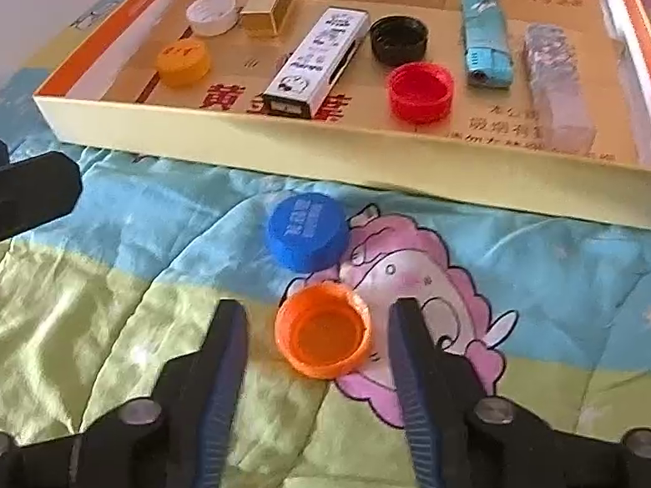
From the camera's view, is it untrue that the translucent orange cap at 325,329 is not to the left of the blue lighter? yes
With two side-by-side cameras at this spot, which would have the smaller pixel offset between views: the translucent orange cap at 325,329 or the blue lighter? the blue lighter
If someone named the wrong side of the blue lighter for the translucent orange cap at 325,329 from the camera's view, which side would the error say: left or right? right
If the gripper traveled in a straight line from the camera to each object, which trip would be longer, the blue lighter or the translucent orange cap at 325,329? the blue lighter
